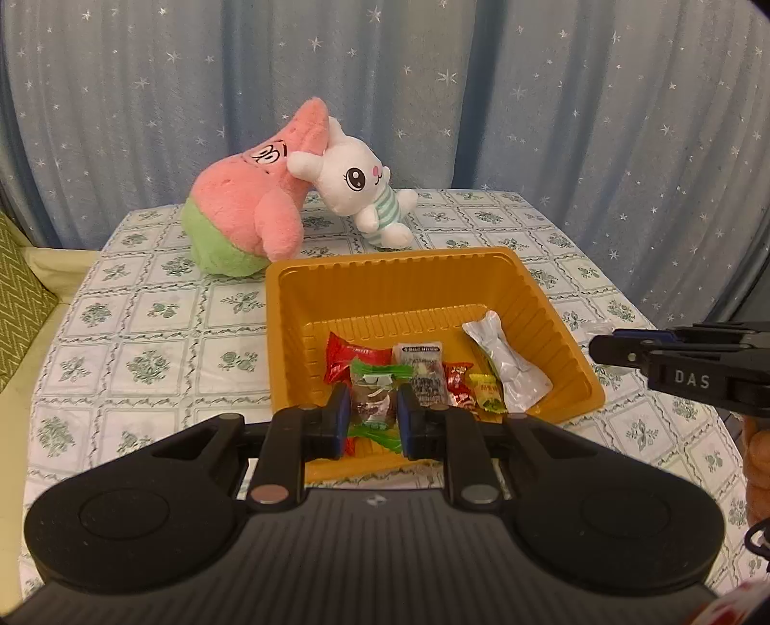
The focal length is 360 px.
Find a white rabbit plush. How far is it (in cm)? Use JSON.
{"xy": [361, 192], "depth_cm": 42.6}
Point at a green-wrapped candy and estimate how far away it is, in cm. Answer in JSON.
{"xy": [372, 402], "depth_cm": 14.0}
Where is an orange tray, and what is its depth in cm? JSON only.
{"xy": [400, 274], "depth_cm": 37.3}
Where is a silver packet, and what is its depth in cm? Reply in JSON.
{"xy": [505, 365], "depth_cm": 33.3}
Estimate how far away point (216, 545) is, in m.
0.044
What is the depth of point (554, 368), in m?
0.315
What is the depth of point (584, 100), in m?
0.611
